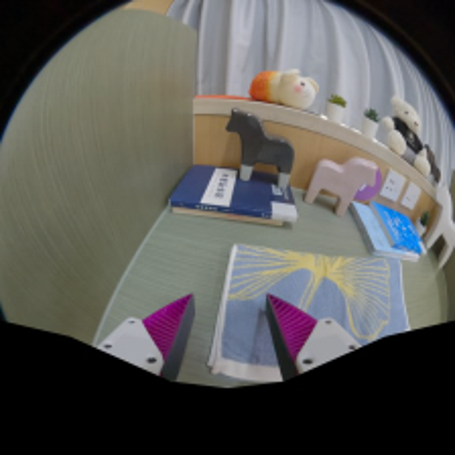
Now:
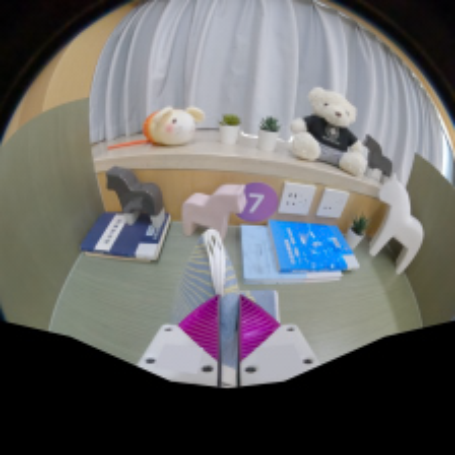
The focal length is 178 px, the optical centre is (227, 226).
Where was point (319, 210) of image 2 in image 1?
[404, 199]
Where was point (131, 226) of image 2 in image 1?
[246, 182]
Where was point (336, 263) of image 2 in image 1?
[417, 246]
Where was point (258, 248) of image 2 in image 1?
[373, 224]
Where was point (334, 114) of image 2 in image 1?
[413, 122]
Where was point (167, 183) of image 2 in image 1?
[293, 143]
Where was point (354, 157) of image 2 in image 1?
[423, 160]
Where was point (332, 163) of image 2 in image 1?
[409, 161]
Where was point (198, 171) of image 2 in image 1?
[328, 138]
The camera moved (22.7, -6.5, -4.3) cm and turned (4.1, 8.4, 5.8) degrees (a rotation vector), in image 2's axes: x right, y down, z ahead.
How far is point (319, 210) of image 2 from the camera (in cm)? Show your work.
Match in image 1: (404, 199)
Lens distortion: too large to triangulate
Depth ≈ 45.1 cm
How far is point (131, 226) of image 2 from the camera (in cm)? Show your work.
Match in image 1: (246, 182)
Lens distortion: too large to triangulate
Depth ≈ 41.2 cm
